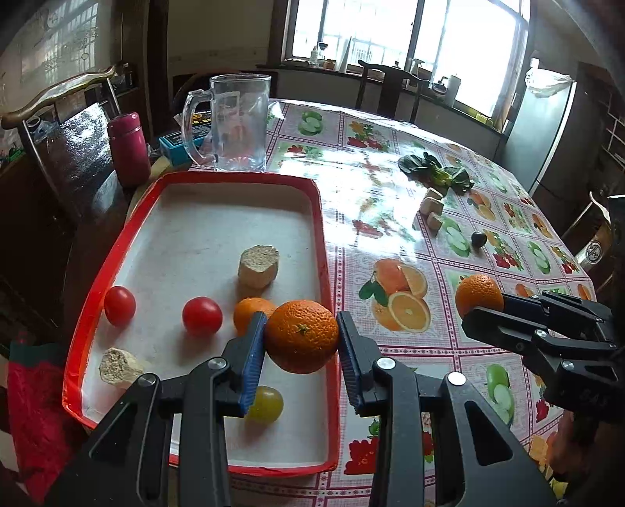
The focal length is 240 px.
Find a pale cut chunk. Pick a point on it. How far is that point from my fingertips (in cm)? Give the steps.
Where the fingertips would meet: pixel (300, 318), depth ≈ 13.1 cm
Pale cut chunk: pixel (259, 261), depth ≈ 19.9 cm
Ahead = object depth − fingertip depth = 19.9 − 13.1 = 6.8 cm
Right of the fingertips ≈ -3.4 cm
Down from the fingertips ≈ -3.0 cm
Straight-line distance = √(ahead² + right² + down²) = √(6.8² + (-3.4)² + (-3.0)²) = 8.2 cm
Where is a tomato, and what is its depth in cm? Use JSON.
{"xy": [120, 305], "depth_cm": 15.4}
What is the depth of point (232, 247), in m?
0.241
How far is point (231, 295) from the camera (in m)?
0.204
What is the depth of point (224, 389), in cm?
6.9
